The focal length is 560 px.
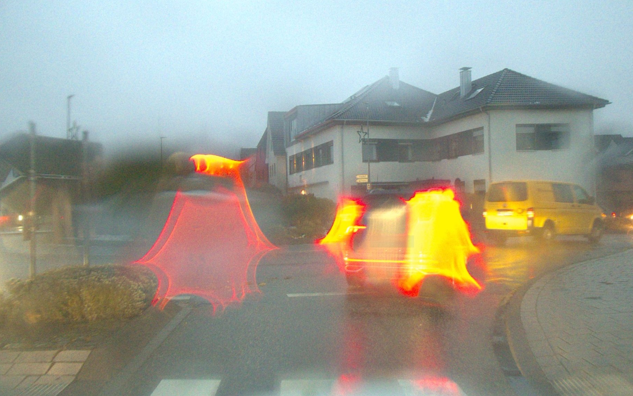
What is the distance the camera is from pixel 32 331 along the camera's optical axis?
6.24 m

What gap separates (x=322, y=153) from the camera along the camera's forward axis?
4707cm

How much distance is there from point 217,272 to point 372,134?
108 ft

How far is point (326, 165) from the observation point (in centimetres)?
4499

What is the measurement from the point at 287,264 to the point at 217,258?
2.30 metres

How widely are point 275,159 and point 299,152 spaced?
10.8 metres

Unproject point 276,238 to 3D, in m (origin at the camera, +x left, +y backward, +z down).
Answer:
(1.27, -17.74, 1.22)

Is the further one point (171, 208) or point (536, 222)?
point (171, 208)

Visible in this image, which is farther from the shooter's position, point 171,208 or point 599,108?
point 599,108

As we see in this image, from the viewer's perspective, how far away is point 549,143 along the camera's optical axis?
1462 inches

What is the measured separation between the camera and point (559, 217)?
17335mm

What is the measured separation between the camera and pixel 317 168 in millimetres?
46995

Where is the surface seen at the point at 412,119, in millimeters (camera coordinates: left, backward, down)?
(-7522, -43761, -5892)

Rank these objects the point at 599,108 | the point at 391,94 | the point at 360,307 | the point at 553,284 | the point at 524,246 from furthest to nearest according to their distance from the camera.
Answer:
the point at 391,94 → the point at 599,108 → the point at 524,246 → the point at 553,284 → the point at 360,307

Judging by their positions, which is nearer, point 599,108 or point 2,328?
point 2,328

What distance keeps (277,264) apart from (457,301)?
5.32m

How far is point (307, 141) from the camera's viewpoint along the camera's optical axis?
49401mm

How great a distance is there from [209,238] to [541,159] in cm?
2696

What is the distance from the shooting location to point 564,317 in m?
6.62

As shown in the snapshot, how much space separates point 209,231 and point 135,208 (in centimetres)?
257

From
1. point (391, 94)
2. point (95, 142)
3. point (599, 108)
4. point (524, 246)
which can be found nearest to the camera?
point (95, 142)

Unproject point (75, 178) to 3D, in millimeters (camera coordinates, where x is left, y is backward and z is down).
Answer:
(3090, -7213, -243)

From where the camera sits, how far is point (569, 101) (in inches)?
1448
